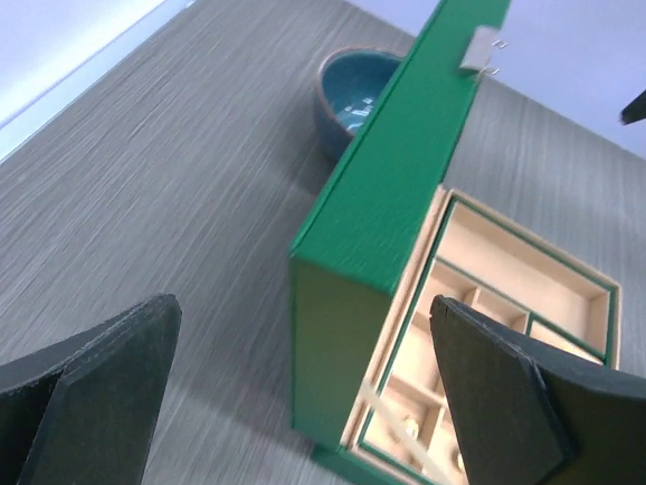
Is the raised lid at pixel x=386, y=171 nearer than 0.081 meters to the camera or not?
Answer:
no
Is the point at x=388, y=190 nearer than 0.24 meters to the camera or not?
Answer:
yes
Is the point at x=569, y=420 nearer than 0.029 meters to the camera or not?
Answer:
no
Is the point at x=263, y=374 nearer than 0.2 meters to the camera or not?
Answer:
no
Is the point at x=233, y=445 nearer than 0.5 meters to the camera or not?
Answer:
yes
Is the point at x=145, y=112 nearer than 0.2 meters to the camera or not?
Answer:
no
